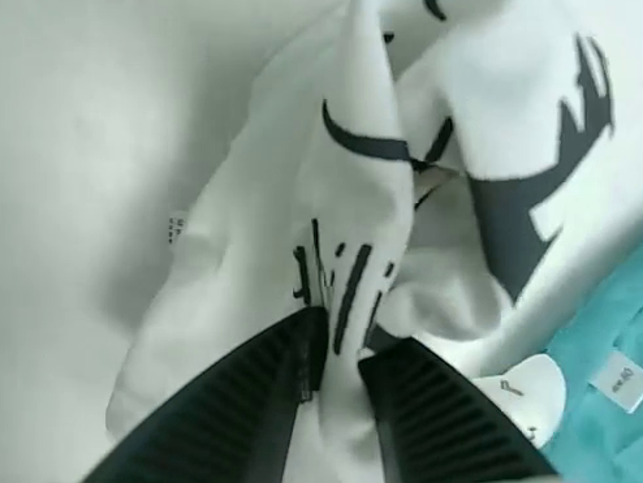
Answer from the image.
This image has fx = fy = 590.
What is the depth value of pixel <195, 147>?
Maybe 7.0 in.
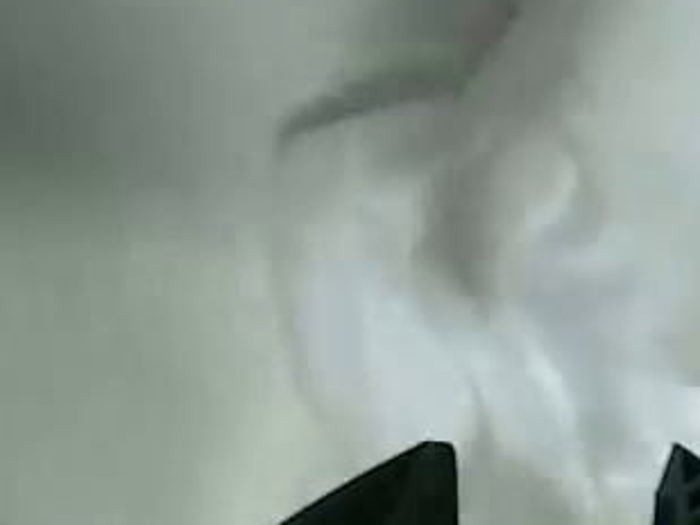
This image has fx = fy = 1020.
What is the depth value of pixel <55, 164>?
Maybe 6.2 in.
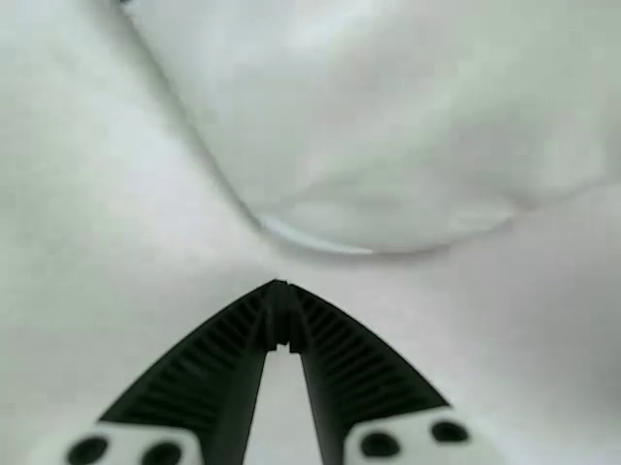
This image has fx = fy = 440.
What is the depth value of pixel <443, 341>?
Maybe 5.6 in.
